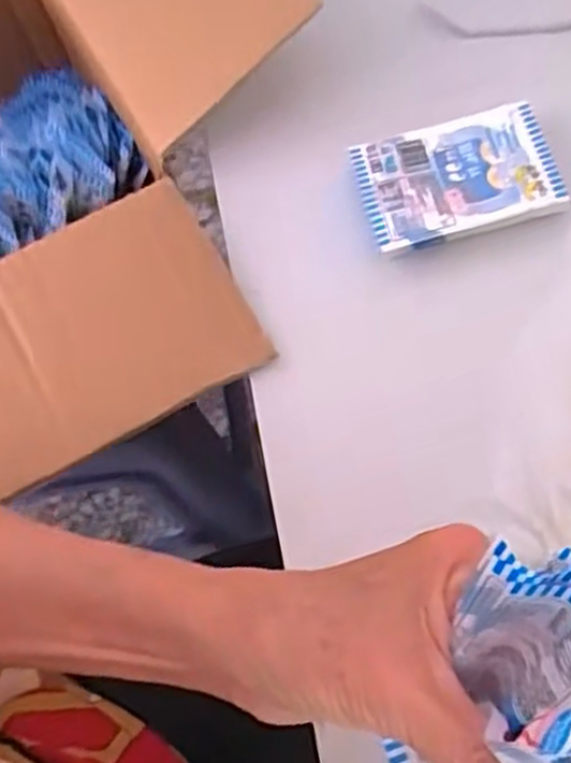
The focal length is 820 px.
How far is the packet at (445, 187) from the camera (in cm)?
44.1
